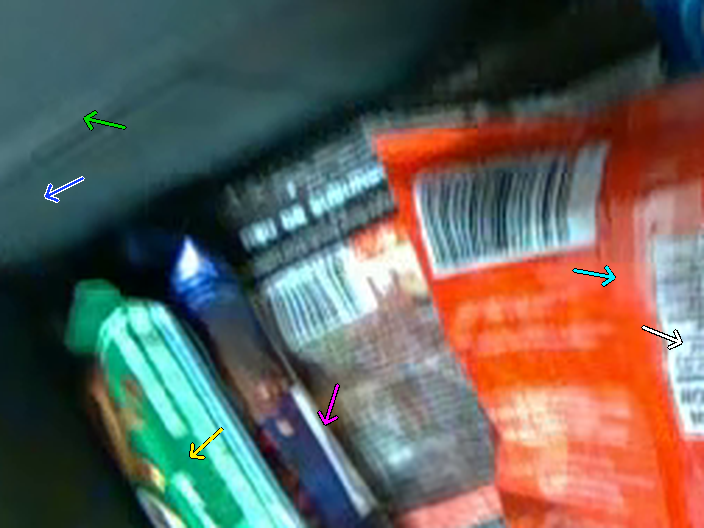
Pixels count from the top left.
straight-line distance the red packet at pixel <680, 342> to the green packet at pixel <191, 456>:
10 centimeters
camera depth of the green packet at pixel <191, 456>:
19 centimeters
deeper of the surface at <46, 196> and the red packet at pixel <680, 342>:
The surface at <46, 196>
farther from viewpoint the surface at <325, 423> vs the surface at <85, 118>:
The surface at <325, 423>
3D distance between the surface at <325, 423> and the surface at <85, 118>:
10 centimeters
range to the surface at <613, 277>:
14 centimeters
